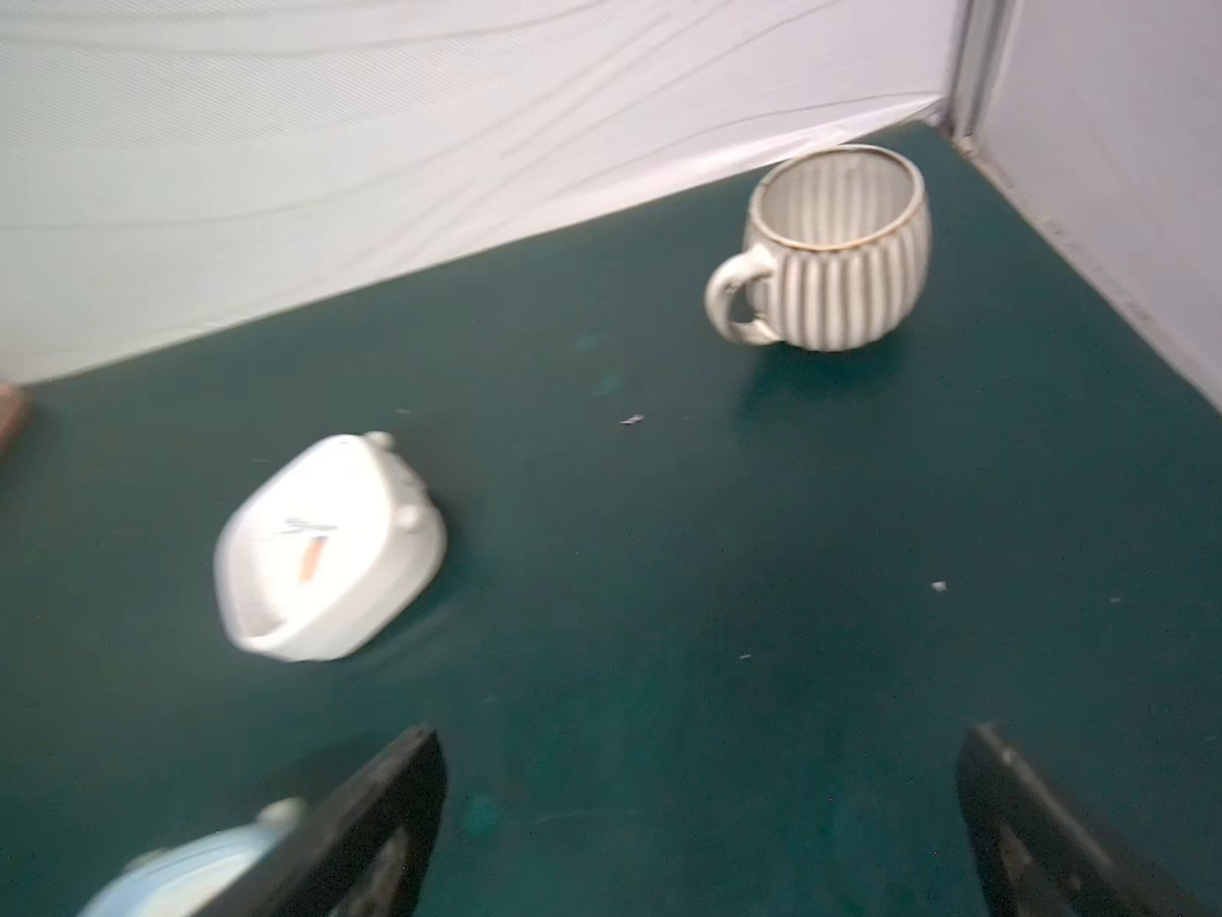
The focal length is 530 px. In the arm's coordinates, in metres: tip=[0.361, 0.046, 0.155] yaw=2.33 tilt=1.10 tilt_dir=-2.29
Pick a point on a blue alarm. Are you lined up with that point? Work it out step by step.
Blue alarm: pixel (168, 887)
Where the gripper would land if lowered straight down: (752, 824)
Gap right in the picture ~ -0.215 m
Gap up in the picture ~ -0.020 m
Picture right, in the arm's axes = (cos(yaw), sin(yaw)) = (cos(2.33), sin(2.33)) = (-0.688, 0.725)
Picture up, in the arm's axes = (-sin(yaw), cos(yaw)) = (-0.725, -0.688)
Move = gap right * picture right + gap up * picture up = -0.215 * (-0.688, 0.725) + (-0.020) * (-0.725, -0.688) = (0.162, -0.142) m
Target = tip + move = (0.361, 0.046) + (0.162, -0.142) = (0.523, -0.096) m
Length of the move = sqrt(0.162**2 + (-0.142)**2) = 0.215 m
Lined up (within 0.02 m)? 0.215 >= 0.02, so no
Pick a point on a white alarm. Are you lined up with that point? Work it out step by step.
White alarm: pixel (327, 547)
Where the gripper would land if lowered straight down: (752, 824)
Gap right in the picture ~ -0.211 m
Gap up in the picture ~ 0.110 m
Picture right, in the arm's axes = (cos(yaw), sin(yaw)) = (cos(2.33), sin(2.33)) = (-0.688, 0.725)
Picture up, in the arm's axes = (-sin(yaw), cos(yaw)) = (-0.725, -0.688)
Move = gap right * picture right + gap up * picture up = -0.211 * (-0.688, 0.725) + 0.110 * (-0.725, -0.688) = (0.065, -0.229) m
Target = tip + move = (0.361, 0.046) + (0.065, -0.229) = (0.426, -0.183) m
Length of the move = sqrt(0.065**2 + (-0.229)**2) = 0.238 m
Lined up (within 0.02 m)? 0.238 >= 0.02, so no
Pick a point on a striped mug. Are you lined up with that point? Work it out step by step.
Striped mug: pixel (834, 251)
Where the gripper would land if lowered straight down: (752, 824)
Gap right in the picture ~ 0.063 m
Gap up in the picture ~ 0.230 m
Picture right, in the arm's axes = (cos(yaw), sin(yaw)) = (cos(2.33), sin(2.33)) = (-0.688, 0.725)
Picture up, in the arm's axes = (-sin(yaw), cos(yaw)) = (-0.725, -0.688)
Move = gap right * picture right + gap up * picture up = 0.063 * (-0.688, 0.725) + 0.230 * (-0.725, -0.688) = (-0.210, -0.113) m
Target = tip + move = (0.361, 0.046) + (-0.210, -0.113) = (0.151, -0.067) m
Length of the move = sqrt((-0.210)**2 + (-0.113)**2) = 0.238 m
Lined up (within 0.02 m)? 0.238 >= 0.02, so no
